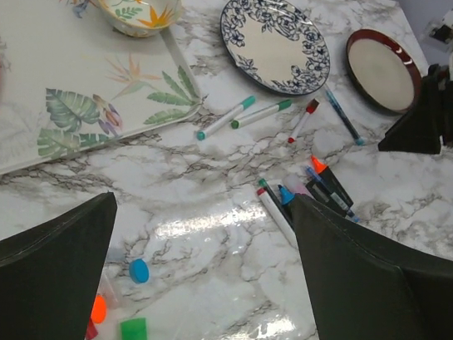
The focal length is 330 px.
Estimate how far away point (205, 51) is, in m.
0.526
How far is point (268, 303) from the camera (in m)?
0.415
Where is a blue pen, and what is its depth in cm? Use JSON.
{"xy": [334, 196], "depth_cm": 49.7}
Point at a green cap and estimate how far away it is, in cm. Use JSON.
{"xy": [135, 327], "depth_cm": 34.1}
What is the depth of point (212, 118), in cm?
48.4
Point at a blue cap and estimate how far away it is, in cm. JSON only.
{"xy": [138, 269], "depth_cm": 34.6}
